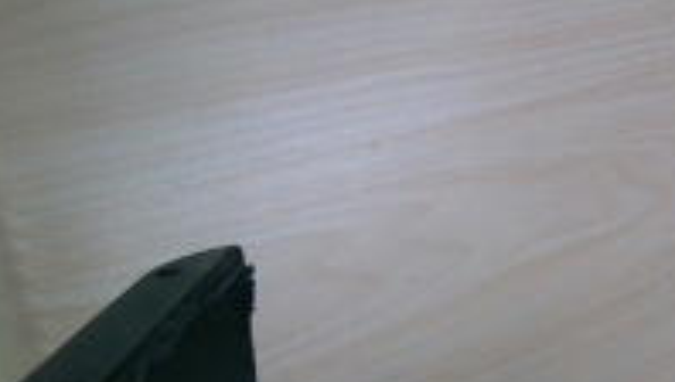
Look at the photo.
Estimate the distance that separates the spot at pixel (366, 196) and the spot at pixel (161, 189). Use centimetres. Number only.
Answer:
7.4
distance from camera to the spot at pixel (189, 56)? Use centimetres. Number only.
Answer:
28.6
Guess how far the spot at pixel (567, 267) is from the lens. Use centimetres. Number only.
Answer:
30.6
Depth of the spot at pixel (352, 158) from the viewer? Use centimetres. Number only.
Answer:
29.3
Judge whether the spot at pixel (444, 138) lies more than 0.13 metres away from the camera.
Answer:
yes
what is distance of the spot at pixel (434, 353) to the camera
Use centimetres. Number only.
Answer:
28.5
